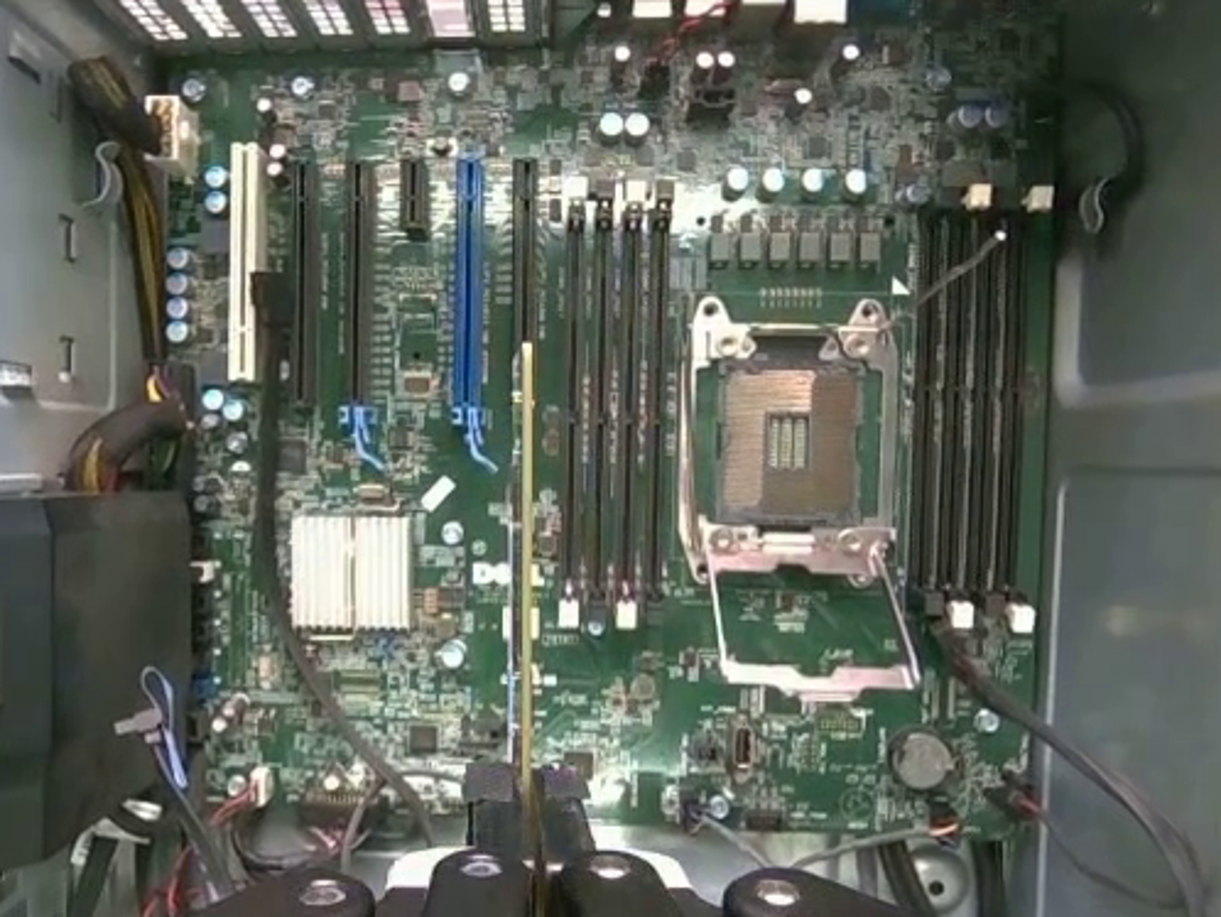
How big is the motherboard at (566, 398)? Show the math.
True size: about 30.5 cm
Opposite edges: (201, 391), (1044, 408)
Apparent size = sqrt((1044 - 201)^2 + (408 - 391)^2) = 843 px
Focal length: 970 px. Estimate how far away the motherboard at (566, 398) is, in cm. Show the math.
Distance = focal length * true size / apparent size = 970 * 30.5 / 843 = 35.1 cm
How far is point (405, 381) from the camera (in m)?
0.359
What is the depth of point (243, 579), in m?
0.368
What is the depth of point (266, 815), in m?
0.373
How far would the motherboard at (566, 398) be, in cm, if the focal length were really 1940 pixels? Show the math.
Distance = focal length * true size / apparent size = 1940 * 30.5 / 843 = 70.2 cm
